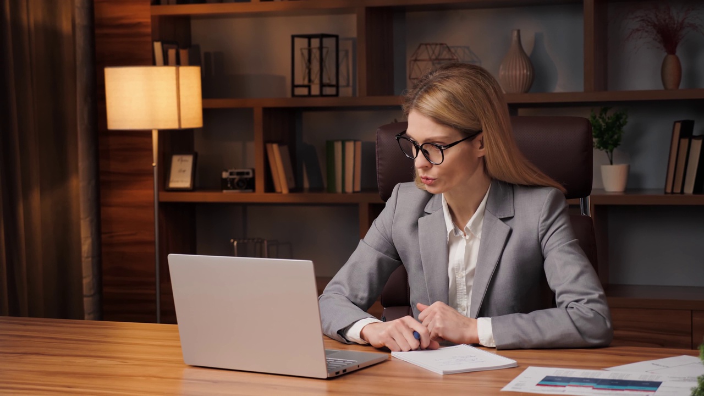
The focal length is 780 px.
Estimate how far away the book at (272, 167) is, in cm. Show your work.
Edges: (268, 142), (278, 192)
Actual span ≈ 22.2 cm
Apparent span = √((278 − 268)² + (192 − 142)²) = 51 px
Depth = focal length × actual span ÷ apparent span = 780 × 22.2 ÷ 51 = 339.5 cm
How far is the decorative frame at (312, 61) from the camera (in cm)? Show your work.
Edges: (314, 33), (314, 96)
Actual span ≈ 28.1 cm
Apparent span = 96 − 33 = 63 px
Depth = focal length × actual span ÷ apparent span = 780 × 28.1 ÷ 63 = 347.9 cm
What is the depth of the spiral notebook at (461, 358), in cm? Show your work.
Edges: (391, 353), (516, 366)
Actual span ≈ 21.5 cm
Apparent span = √((516 − 391)² + (366 − 353)²) = 126 px
Depth = focal length × actual span ÷ apparent span = 780 × 21.5 ÷ 126 = 133.1 cm
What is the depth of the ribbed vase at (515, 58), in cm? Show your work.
Edges: (516, 29), (516, 93)
Actual span ≈ 26.2 cm
Apparent span = 93 − 29 = 64 px
Depth = focal length × actual span ÷ apparent span = 780 × 26.2 ÷ 64 = 319.3 cm
